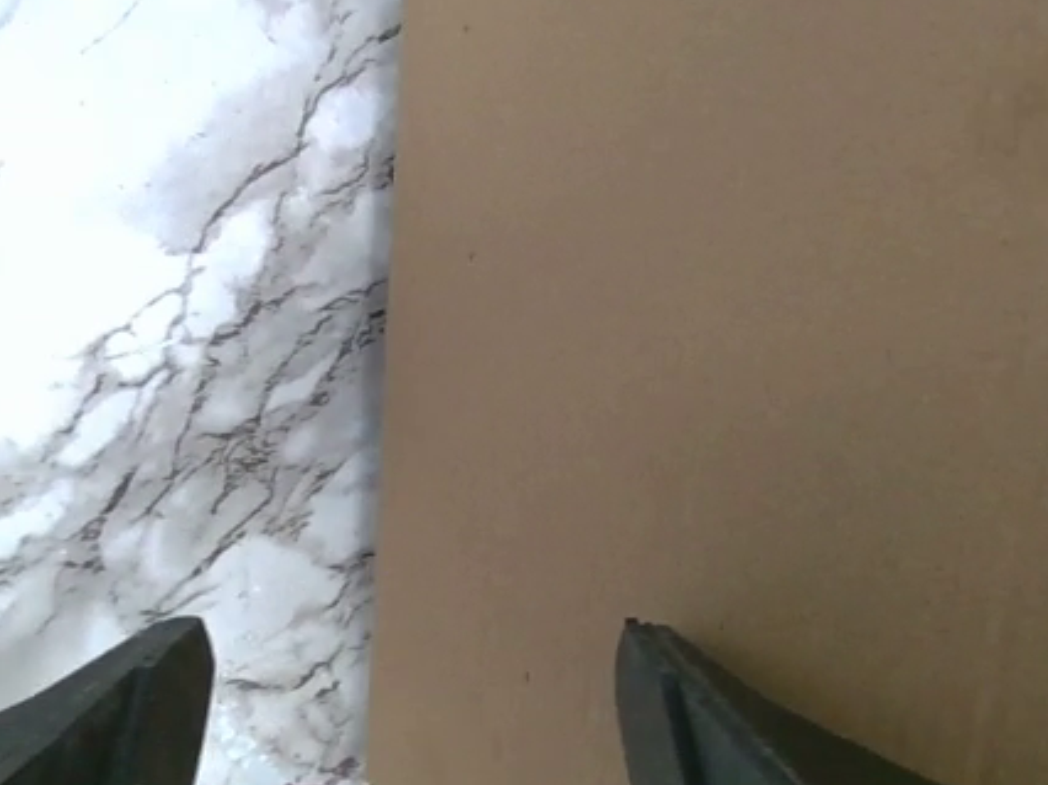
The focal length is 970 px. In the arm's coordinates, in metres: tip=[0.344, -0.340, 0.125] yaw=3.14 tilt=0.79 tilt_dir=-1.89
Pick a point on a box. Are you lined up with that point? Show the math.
Box: pixel (810, 316)
Where the gripper would land, going straight down: (307, 545)
Offset right in the image ≈ 0.045 m
Offset up in the image ≈ 0.048 m
Image right, in the arm's axes = (cos(yaw), sin(yaw)) = (cos(3.14), sin(3.14)) = (-1.000, 0.002)
Image up, in the arm's axes = (-sin(yaw), cos(yaw)) = (-0.002, -1.000)
Move = offset right * image right + offset up * image up = 0.045 * (-1.000, 0.002) + 0.048 * (-0.002, -1.000) = (-0.045, -0.048) m
New position = tip + move = (0.344, -0.340) + (-0.045, -0.048) = (0.299, -0.388) m
Length of the move = sqrt((-0.045)^2 + (-0.048)^2) = 0.066 m
Lined up (within 0.02 m)? 0.066 >= 0.02, so no
